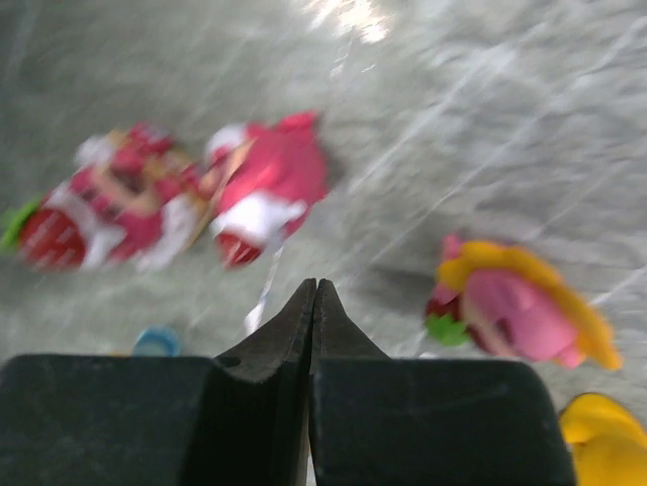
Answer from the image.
- which is nearer, the surface at (149, 152) or the pink-yellow toy at (522, 309)
Use a full sentence.
- Of the two, the surface at (149, 152) and the pink-yellow toy at (522, 309), the one nearest the camera is the pink-yellow toy at (522, 309).
- Can you estimate how far the surface at (149, 152) is from the surface at (603, 50), in cm? Use a full sentence.
- From the surface at (603, 50) to the surface at (149, 152) it is 17.0 centimetres.
- Let me know the depth of the surface at (130, 295). [cm] Use a full sentence.
- The z-distance from the camera to the surface at (130, 295) is 21.3 centimetres.
- closer one? the pink-red toy at (268, 187) / the surface at (608, 101)
Use a full sentence.
- Out of the pink-red toy at (268, 187) and the surface at (608, 101), closest to the camera is the pink-red toy at (268, 187).
- What's the length of the vector from the pink-yellow toy at (522, 309) to the surface at (101, 165), in cm? Use a full sentence.
- The surface at (101, 165) lies at a distance from the pink-yellow toy at (522, 309) of about 15.0 centimetres.
- What is the depth value of the surface at (603, 50), in cm? Use a full sentence.
- The z-distance from the camera to the surface at (603, 50) is 13.3 centimetres.
- What depth does the camera see the surface at (101, 165) at, in cm? Use a full sentence.
- The camera is separated from the surface at (101, 165) by 14.4 centimetres.
